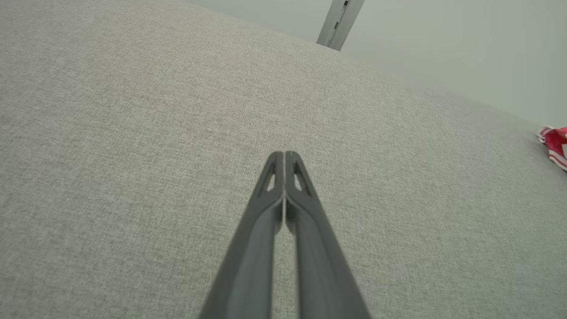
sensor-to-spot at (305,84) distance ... 28.4 centimeters.
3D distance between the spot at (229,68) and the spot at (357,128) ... 15.0 centimeters.
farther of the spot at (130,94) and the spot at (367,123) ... The spot at (367,123).
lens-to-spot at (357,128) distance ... 25.6 centimeters.
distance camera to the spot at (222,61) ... 26.5 centimeters.
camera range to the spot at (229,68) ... 26.0 centimeters.
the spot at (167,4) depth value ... 33.9 centimeters.
